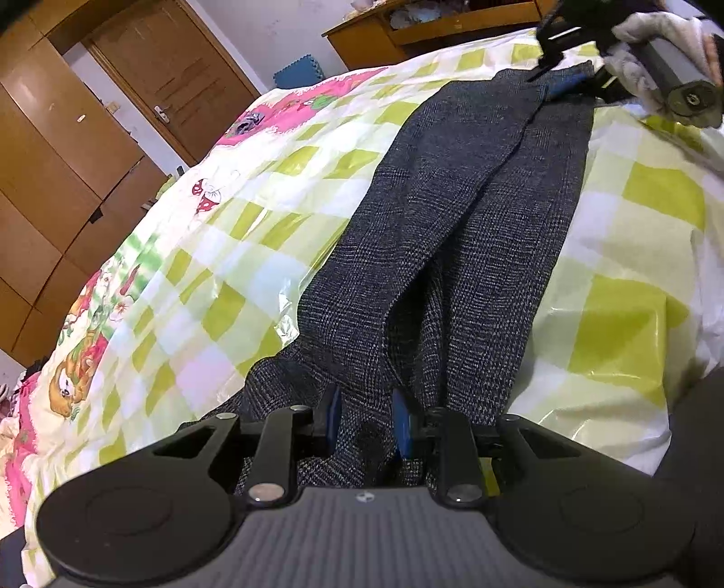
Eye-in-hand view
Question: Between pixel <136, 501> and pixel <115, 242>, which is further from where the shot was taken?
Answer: pixel <115, 242>

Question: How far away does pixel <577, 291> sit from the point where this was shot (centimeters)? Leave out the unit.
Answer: 14.0

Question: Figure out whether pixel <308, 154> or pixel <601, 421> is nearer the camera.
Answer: pixel <601, 421>

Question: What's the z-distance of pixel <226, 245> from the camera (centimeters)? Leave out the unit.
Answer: 40.7

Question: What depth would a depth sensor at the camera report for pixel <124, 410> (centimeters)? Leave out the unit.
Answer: 31.8

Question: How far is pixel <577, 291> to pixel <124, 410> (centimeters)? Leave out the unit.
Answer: 44.6

